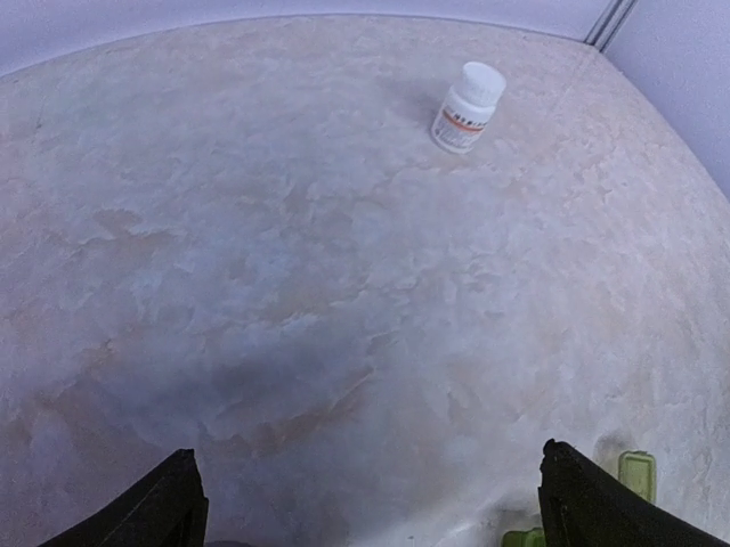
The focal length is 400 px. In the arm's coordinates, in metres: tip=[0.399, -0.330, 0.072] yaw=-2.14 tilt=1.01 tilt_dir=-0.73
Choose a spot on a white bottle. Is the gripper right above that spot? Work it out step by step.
White bottle: pixel (472, 97)
Spot straight below the gripper: (331, 480)
Error right in the image ≈ 0.073 m
Error up in the image ≈ 0.203 m
Image right, in the arm's axes = (cos(yaw), sin(yaw)) = (cos(-2.14), sin(-2.14)) = (-0.539, -0.842)
Image up, in the arm's axes = (-sin(yaw), cos(yaw)) = (0.842, -0.539)
Move = error right × image right + error up × image up = 0.073 × (-0.539, -0.842) + 0.203 × (0.842, -0.539) = (0.132, -0.171) m
Target = tip + move = (0.399, -0.330) + (0.132, -0.171) = (0.531, -0.501) m
Distance to move = √(0.132² + (-0.171)²) = 0.216 m
Lined up (within 0.02 m)? 0.216 ≥ 0.02, so no
